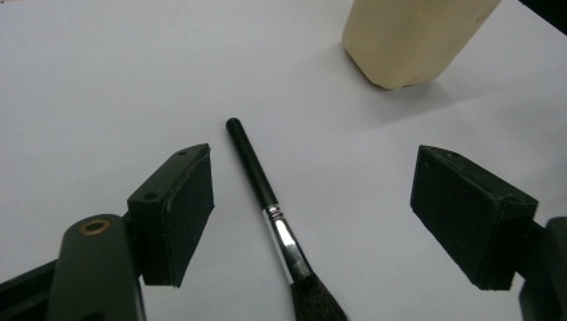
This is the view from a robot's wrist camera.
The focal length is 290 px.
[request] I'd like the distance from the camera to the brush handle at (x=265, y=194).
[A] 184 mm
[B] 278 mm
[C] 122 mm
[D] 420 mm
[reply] A
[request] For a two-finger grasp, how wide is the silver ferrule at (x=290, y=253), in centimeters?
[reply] 1.3 cm
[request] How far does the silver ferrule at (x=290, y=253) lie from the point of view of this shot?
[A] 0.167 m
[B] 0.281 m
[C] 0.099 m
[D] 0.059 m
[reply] A
